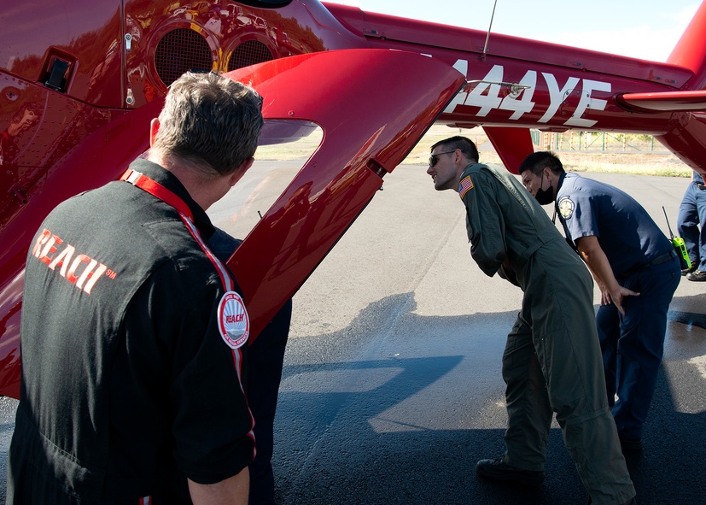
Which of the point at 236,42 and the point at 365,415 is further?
the point at 365,415

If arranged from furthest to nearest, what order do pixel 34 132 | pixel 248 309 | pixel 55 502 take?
pixel 34 132, pixel 248 309, pixel 55 502

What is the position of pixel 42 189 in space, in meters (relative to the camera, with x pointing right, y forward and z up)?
(-1.25, 2.54, 0.25)

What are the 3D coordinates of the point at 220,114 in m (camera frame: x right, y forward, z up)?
(-0.26, 1.25, 0.28)

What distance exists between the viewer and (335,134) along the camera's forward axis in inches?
91.9

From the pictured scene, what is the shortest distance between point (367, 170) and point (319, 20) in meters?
1.32

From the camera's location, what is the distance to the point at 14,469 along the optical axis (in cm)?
134

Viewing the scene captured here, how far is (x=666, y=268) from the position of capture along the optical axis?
11.2 ft

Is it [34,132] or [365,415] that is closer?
[34,132]

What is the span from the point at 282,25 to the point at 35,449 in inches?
93.5

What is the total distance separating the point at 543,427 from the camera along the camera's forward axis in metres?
3.03

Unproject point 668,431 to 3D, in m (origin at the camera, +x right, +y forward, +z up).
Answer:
(1.89, 3.65, -1.07)

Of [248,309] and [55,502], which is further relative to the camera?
[248,309]

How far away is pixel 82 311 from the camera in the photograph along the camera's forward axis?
3.87ft

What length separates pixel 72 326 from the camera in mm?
1196

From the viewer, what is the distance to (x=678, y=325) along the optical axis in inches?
223

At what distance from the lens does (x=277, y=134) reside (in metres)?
2.42

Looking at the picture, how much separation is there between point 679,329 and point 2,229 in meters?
5.40

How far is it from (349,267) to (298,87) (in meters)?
5.39

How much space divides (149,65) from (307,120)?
863mm

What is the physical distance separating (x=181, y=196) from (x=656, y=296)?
2959 millimetres

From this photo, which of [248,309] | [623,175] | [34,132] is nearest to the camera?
[248,309]

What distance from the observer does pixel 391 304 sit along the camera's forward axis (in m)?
6.27
